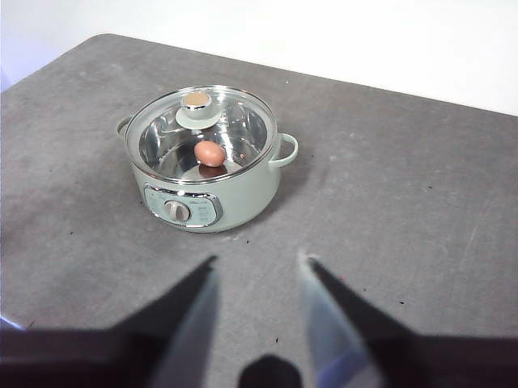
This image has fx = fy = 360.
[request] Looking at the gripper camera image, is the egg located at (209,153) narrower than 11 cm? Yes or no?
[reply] yes
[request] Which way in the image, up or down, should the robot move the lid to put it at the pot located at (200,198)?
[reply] down
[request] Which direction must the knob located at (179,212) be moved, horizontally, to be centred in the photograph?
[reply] right
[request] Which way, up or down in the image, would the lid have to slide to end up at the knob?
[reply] down
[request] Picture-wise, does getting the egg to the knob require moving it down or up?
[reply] down
